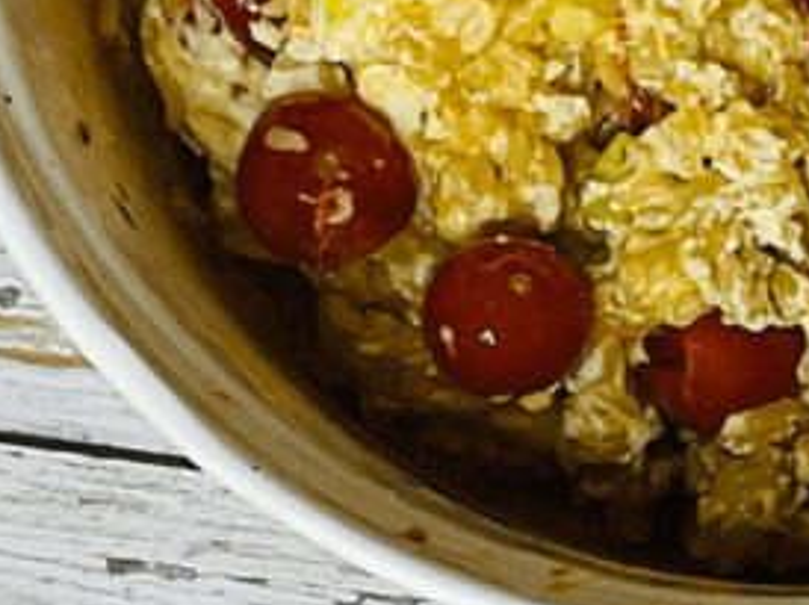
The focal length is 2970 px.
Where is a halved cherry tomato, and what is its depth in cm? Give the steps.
Position in the image: (323, 181)
Opposite edges: (249, 137), (403, 228)
Size in the image = √((403 − 249)² + (228 − 137)²) = 179 px
Actual size ≈ 2.4 cm
Depth = focal length × actual size ÷ size in the image = 2970 × 2.4 ÷ 179 = 39.8 cm
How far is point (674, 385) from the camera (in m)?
0.421
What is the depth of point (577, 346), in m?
0.415
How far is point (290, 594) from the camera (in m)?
0.470
